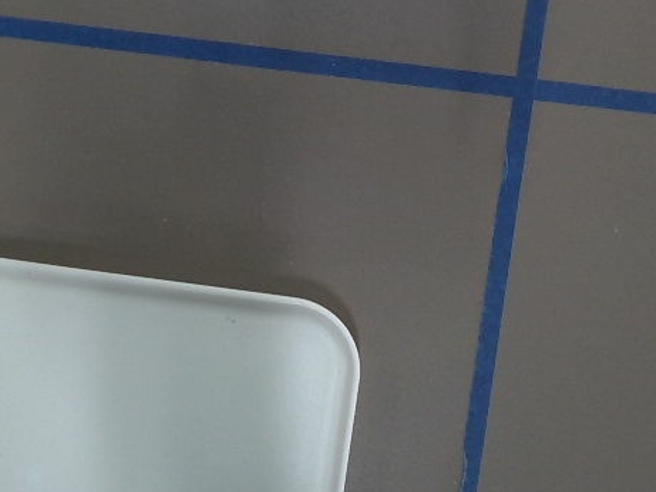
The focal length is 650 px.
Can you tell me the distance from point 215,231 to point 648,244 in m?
0.21

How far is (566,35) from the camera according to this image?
309 mm

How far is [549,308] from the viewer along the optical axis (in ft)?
1.06

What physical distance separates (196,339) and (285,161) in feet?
0.32

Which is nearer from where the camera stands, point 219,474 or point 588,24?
point 588,24

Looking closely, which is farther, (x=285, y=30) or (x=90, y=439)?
(x=90, y=439)

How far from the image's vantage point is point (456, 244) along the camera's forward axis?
1.052ft

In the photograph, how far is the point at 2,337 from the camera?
1.055 ft

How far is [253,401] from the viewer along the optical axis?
12.83 inches

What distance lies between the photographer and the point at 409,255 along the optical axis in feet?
1.05

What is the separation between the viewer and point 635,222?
32.0 cm

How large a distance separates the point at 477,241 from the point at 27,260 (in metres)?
0.22

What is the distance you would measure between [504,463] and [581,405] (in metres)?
0.05

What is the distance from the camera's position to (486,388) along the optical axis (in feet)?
1.08

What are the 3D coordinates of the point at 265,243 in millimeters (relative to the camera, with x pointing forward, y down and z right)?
(320, -1, -31)

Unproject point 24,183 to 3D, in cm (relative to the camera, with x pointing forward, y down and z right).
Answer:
(31.6, -3.1, -15.0)

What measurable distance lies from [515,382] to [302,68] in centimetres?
18.7

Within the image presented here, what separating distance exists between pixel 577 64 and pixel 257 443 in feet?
0.79

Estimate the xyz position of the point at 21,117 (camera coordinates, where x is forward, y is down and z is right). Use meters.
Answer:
(0.313, -0.063, -0.150)

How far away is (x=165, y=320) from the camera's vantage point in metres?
0.32
